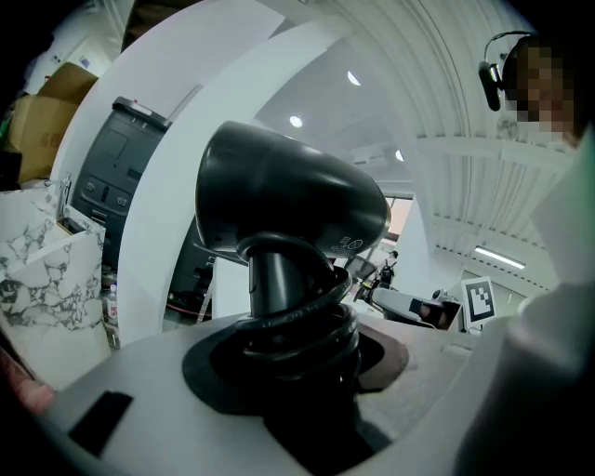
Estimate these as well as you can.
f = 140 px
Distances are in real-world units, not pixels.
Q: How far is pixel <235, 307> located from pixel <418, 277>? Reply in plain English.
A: approx 201.6 in
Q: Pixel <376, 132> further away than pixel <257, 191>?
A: Yes
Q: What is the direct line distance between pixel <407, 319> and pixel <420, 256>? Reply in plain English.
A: Looks like 203.2 in.
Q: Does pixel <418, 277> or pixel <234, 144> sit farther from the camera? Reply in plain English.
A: The farther one is pixel <418, 277>.
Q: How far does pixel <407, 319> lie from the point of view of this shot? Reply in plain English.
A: 5.9 in or so.
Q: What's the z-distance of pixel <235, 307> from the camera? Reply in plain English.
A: I'd say 18.0 in.
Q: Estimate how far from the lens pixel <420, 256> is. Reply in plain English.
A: Looks like 142.4 in.
